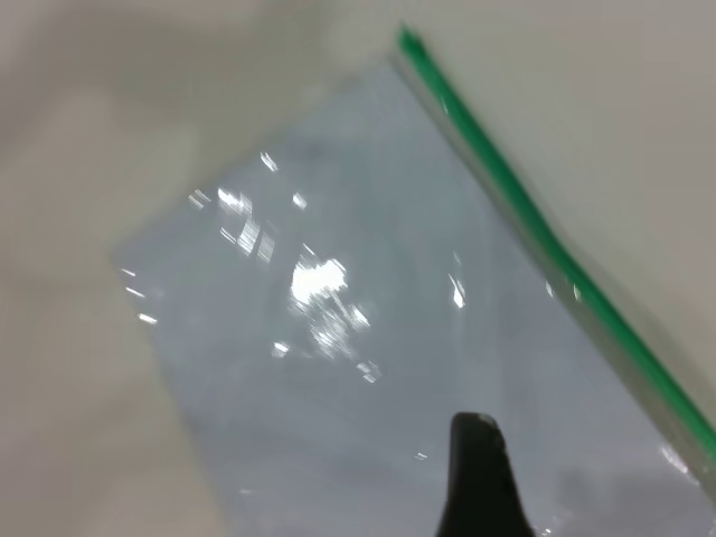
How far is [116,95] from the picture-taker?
0.490 meters

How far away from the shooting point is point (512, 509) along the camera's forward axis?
0.305 feet

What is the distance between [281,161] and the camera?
42.6 centimetres

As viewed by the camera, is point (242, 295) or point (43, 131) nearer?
point (242, 295)

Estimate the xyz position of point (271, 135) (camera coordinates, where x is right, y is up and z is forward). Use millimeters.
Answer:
(-51, 88, 434)

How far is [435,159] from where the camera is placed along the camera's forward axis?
15.36 inches

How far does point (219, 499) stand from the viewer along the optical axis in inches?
15.00

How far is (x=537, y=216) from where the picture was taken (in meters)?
0.361

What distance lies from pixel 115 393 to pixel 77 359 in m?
0.038

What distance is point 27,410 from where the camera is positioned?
1.440 feet

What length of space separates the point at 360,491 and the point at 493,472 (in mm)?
268

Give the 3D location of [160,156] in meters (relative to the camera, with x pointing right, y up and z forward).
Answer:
(-0.129, 0.080, 0.463)

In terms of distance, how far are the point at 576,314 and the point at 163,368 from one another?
242mm

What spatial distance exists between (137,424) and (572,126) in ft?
0.993

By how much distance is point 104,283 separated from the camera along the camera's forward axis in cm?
44.8

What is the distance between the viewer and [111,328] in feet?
1.435

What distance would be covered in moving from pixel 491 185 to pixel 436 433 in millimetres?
137

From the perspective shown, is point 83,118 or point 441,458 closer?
point 441,458

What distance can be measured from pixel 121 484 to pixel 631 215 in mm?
322

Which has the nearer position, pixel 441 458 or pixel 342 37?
pixel 441 458

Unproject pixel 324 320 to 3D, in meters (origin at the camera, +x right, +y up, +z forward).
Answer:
(-0.015, -0.026, 0.386)
